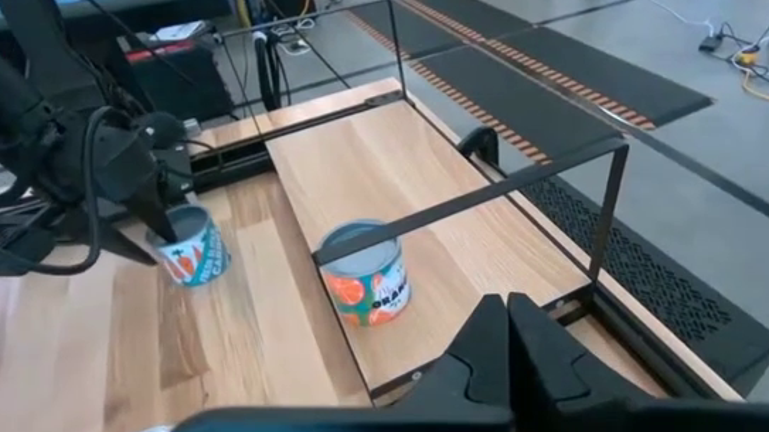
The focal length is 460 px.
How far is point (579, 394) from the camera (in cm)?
6.1
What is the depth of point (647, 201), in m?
1.853
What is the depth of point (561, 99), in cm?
255.3
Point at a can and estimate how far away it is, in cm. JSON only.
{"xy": [194, 257], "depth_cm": 45.9}
